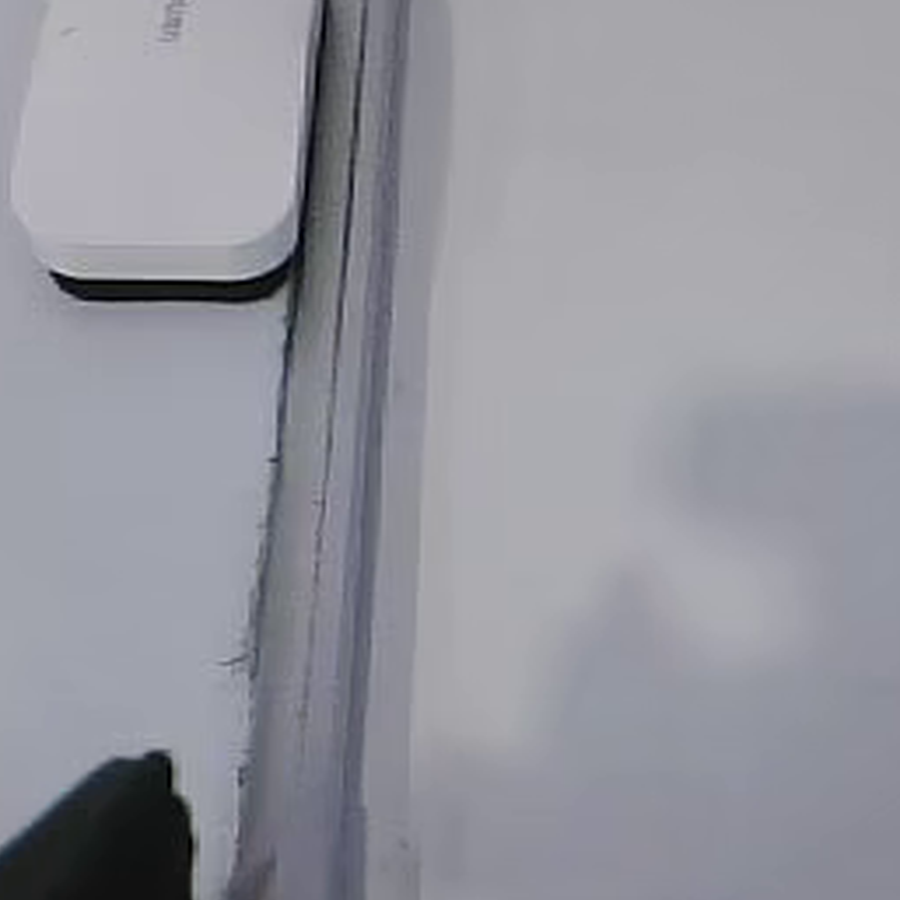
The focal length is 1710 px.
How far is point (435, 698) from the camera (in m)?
0.343
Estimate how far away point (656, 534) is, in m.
0.371
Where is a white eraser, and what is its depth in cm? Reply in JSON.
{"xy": [166, 117], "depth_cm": 38.5}
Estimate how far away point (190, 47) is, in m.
0.397
